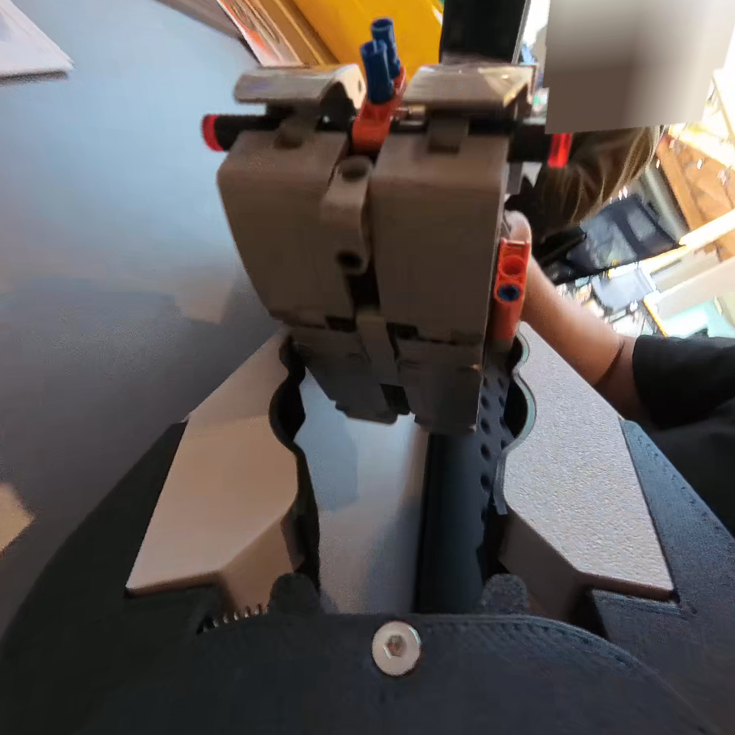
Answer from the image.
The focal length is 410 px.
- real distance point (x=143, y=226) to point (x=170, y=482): 12.4 centimeters
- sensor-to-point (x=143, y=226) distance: 16.6 centimeters
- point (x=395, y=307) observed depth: 8.9 centimeters
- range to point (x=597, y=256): 120.0 centimeters
